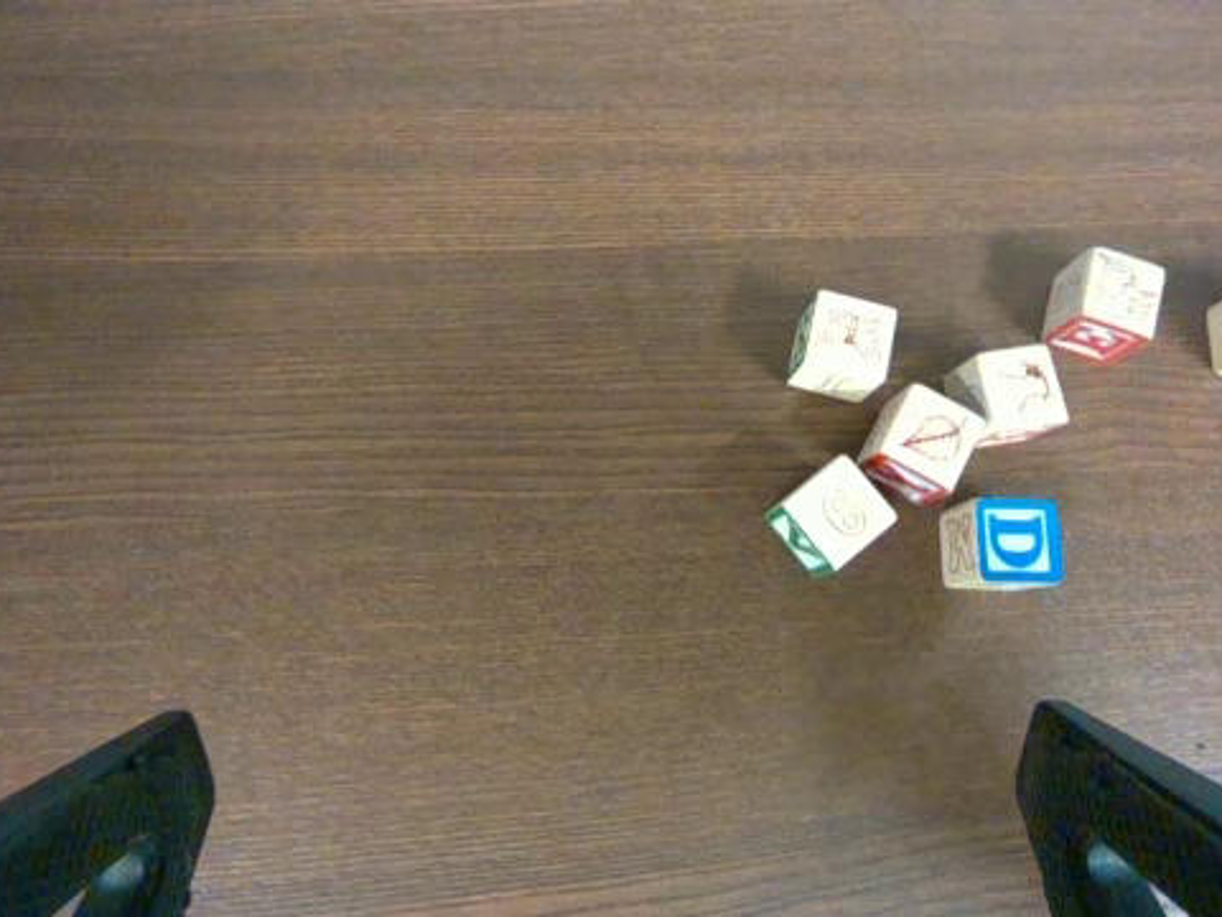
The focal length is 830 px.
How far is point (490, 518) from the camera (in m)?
0.32
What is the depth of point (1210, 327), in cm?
34.5
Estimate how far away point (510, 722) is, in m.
0.30
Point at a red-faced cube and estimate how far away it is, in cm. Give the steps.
Position in the image: (1108, 284)
Edges: (1087, 358), (1121, 254)
Size in the image = √((1121 - 1087)² + (358 - 254)²) = 109 px
Physical size ≈ 4.2 cm
Depth = focal length × physical size / size in the image = 830 × 4.2 / 109 = 32.0 cm
